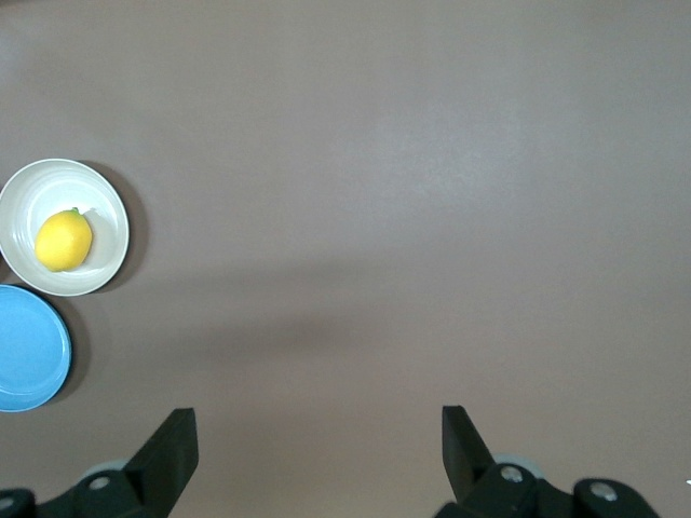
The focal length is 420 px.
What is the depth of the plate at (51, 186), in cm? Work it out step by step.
Real size: about 19.5 cm
Edges: (64, 160), (64, 295)
Size in the image = 295 - 160 = 135 px
Depth = focal length * real size / size in the image = 420 * 19.5 / 135 = 60.7 cm
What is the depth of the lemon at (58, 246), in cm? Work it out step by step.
Real size: about 7.9 cm
Edges: (42, 263), (85, 220)
Size in the image = sqrt((85 - 42)^2 + (263 - 220)^2) = 61 px
Depth = focal length * real size / size in the image = 420 * 7.9 / 61 = 54.4 cm
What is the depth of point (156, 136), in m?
0.599
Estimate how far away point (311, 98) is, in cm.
58.3
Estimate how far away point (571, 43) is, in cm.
55.9
